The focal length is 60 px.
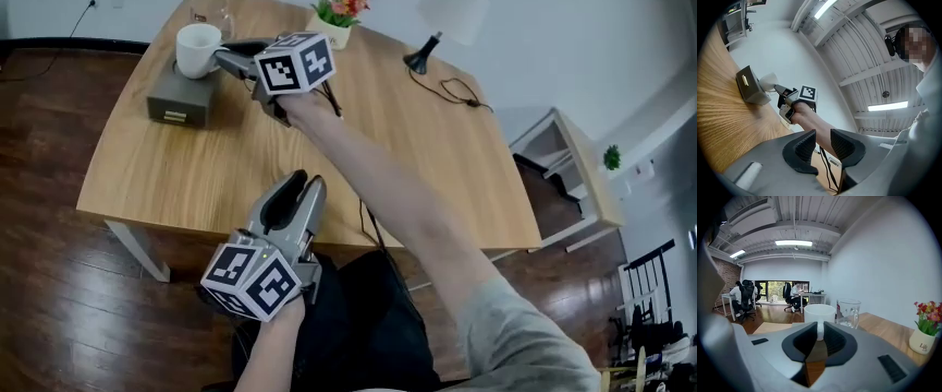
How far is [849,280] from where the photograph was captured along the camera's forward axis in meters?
1.40

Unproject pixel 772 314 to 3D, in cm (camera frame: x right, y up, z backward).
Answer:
(-180.7, -80.6, -178.7)

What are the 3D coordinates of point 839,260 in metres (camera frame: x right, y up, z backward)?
(0.690, 1.121, -1.800)

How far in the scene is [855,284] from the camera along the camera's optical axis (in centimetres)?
122.0

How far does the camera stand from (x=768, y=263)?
2605mm

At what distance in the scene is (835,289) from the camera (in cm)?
210.9

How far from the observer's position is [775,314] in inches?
71.66

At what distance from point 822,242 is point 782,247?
2088mm

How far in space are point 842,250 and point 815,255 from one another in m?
1.33

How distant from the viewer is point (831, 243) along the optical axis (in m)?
2.06

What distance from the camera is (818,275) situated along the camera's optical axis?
3305mm

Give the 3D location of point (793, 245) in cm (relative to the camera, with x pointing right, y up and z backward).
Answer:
(-129.0, 234.3, -219.8)

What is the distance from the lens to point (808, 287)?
339.8 centimetres

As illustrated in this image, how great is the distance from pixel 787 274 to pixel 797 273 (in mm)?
629

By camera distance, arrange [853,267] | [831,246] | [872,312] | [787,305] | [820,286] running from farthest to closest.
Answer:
[820,286]
[787,305]
[831,246]
[853,267]
[872,312]

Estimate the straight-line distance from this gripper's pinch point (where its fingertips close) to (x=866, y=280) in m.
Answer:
1.26

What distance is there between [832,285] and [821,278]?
98.6 centimetres

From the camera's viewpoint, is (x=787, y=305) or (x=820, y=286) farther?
(x=820, y=286)

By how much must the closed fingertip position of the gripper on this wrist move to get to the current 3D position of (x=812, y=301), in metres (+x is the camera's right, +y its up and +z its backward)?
(-0.425, -0.464, -3.271)

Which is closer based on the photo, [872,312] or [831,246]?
[872,312]

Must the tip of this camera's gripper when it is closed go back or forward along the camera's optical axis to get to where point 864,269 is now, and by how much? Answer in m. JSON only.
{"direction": "forward", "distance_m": 0.827}

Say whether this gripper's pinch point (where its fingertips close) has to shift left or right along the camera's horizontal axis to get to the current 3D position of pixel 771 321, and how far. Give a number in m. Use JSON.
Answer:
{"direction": "left", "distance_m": 1.469}

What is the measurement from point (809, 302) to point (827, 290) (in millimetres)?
1324

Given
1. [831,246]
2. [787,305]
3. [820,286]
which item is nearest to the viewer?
[831,246]

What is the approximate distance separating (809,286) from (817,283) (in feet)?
1.61

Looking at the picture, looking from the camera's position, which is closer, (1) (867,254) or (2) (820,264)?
(1) (867,254)

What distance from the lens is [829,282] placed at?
2.64 metres
